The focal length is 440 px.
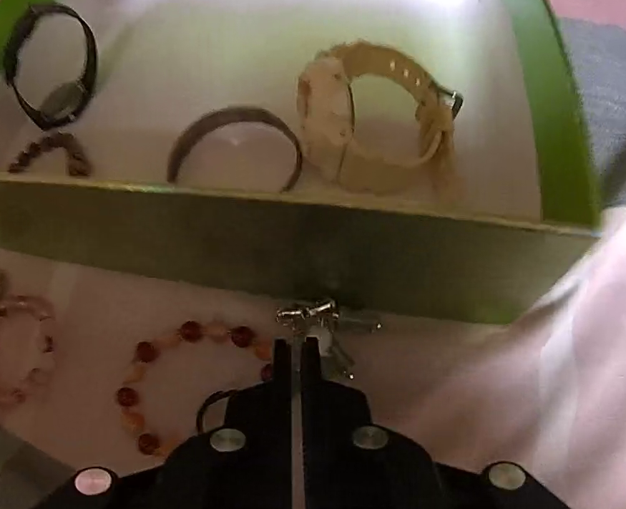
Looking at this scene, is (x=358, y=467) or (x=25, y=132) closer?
(x=358, y=467)

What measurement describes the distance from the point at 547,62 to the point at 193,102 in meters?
0.16

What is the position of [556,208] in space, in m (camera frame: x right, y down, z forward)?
(0.070, -0.013, 0.112)

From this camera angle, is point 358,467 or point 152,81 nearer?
point 358,467

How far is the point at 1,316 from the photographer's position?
0.17m

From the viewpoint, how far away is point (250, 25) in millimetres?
230

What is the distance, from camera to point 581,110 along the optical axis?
9.7cm

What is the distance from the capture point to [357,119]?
7.60 inches

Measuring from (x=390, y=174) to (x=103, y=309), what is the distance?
4.98 inches

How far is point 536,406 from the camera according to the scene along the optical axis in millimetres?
135

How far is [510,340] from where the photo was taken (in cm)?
14.6

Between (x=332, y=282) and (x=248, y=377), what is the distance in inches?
1.88

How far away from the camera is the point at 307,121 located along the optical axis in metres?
0.15

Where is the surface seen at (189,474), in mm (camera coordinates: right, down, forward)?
(-22, 39, 69)

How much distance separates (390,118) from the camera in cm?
19.1

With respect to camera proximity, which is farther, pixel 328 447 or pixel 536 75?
pixel 536 75

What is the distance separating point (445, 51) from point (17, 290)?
0.25 m
